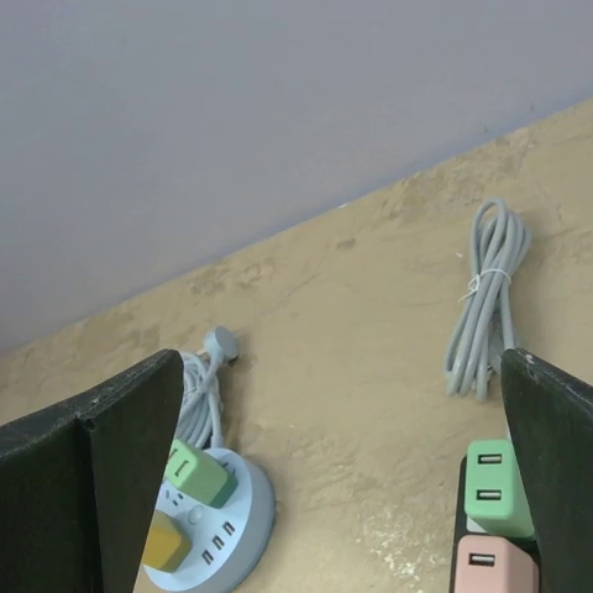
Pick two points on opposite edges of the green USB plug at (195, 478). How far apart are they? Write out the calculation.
Physical size ≈ 3.0 cm
Endpoints: (187, 494), (208, 455)
Size in the image = √((208 - 187)² + (494 - 455)²) = 44 px
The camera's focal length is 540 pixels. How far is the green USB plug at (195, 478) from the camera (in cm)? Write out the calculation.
Depth = focal length × physical size / size in the image = 540 × 3.0 / 44 = 36.8 cm
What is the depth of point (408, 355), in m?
0.436
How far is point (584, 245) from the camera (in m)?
0.413
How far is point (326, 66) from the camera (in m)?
0.497
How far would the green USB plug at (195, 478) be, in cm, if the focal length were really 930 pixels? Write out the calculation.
Depth = focal length × physical size / size in the image = 930 × 3.0 / 44 = 63.4 cm
